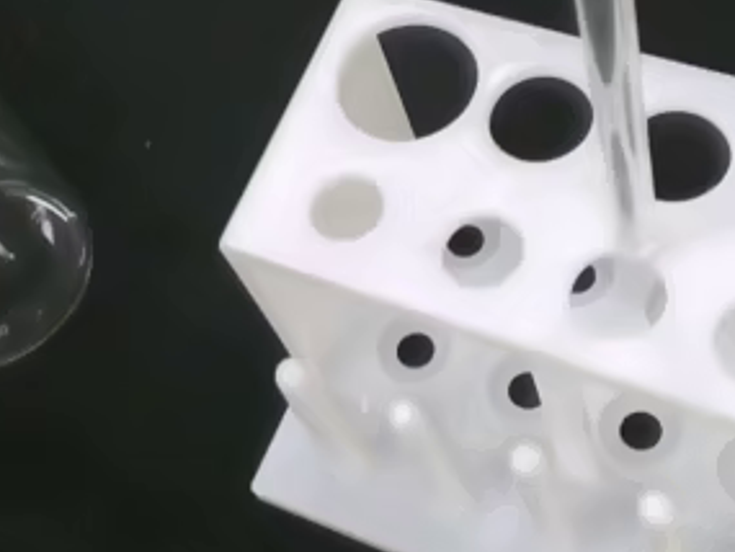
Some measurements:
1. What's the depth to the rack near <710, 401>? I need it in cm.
29.9 centimetres
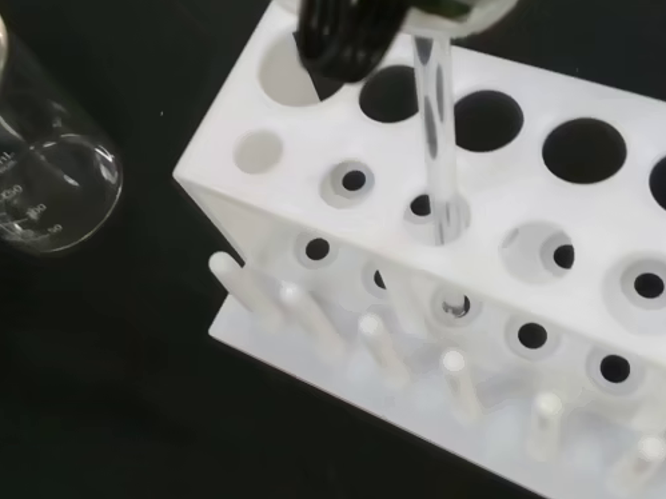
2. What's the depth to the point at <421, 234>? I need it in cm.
22.8 centimetres
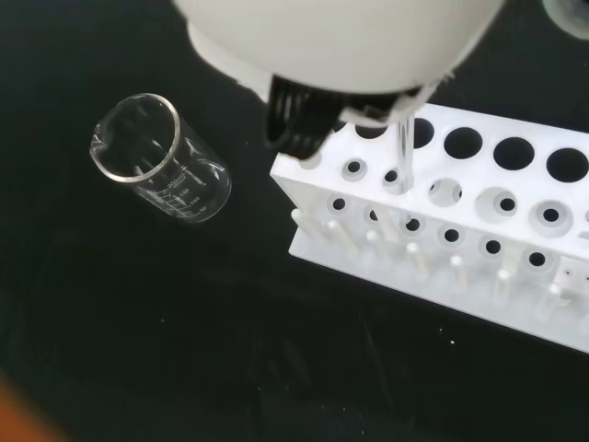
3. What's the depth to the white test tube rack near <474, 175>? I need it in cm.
32.7 centimetres
